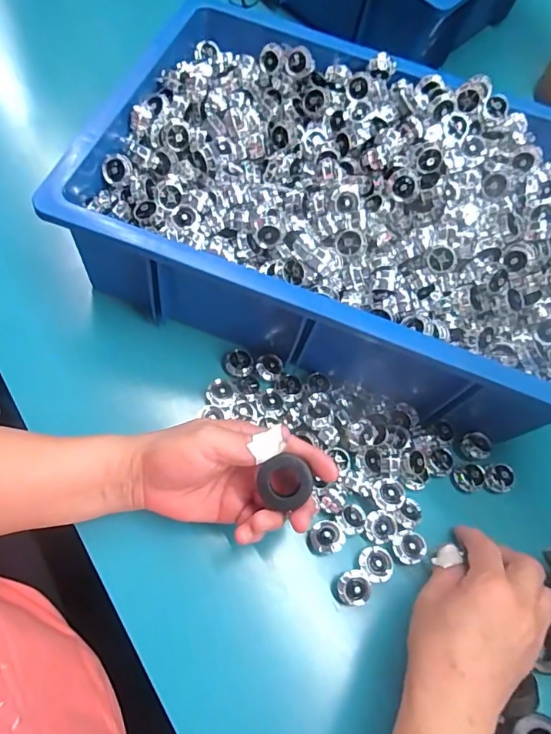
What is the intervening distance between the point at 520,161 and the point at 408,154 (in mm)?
111

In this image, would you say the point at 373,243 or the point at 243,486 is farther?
the point at 373,243

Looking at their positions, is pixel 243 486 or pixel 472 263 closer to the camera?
pixel 243 486

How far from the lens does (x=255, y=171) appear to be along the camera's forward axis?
45.3cm

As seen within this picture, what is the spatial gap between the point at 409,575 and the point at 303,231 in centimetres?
28.4

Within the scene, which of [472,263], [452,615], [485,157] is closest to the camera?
[452,615]

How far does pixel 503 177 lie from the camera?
47.8 cm

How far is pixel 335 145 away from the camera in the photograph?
0.458 metres

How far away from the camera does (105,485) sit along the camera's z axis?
1.076 feet

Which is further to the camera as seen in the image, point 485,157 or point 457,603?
point 485,157

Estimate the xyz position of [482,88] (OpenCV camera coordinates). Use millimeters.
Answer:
(185, -251, 492)

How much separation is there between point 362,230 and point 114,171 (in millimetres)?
211

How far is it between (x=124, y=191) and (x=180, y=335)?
0.432ft

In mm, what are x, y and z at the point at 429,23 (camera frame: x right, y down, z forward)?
(171, -394, 623)

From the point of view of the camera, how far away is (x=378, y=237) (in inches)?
16.69

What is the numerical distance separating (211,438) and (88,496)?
0.328 ft

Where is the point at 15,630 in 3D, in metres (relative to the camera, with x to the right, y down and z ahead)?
(-0.172, 0.174, 0.291)

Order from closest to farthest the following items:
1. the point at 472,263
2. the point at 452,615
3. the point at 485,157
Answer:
the point at 452,615
the point at 472,263
the point at 485,157

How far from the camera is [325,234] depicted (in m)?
0.424

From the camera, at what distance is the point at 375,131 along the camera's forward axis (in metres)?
0.470

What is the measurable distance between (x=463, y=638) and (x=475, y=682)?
0.024m

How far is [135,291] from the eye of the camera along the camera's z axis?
0.464m

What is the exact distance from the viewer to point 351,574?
36.1cm
